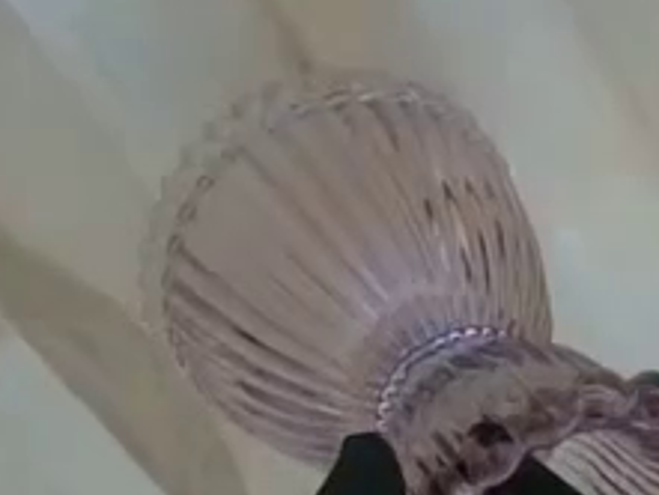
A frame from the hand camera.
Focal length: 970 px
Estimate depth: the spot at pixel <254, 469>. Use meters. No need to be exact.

0.21m

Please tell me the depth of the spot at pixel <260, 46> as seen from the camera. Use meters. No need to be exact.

0.19m

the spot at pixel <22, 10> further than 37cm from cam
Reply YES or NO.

NO

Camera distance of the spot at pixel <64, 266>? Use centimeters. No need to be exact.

20cm

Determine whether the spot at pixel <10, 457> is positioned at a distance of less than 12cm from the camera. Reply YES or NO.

NO

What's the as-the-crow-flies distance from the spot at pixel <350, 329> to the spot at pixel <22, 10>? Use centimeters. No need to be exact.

10cm

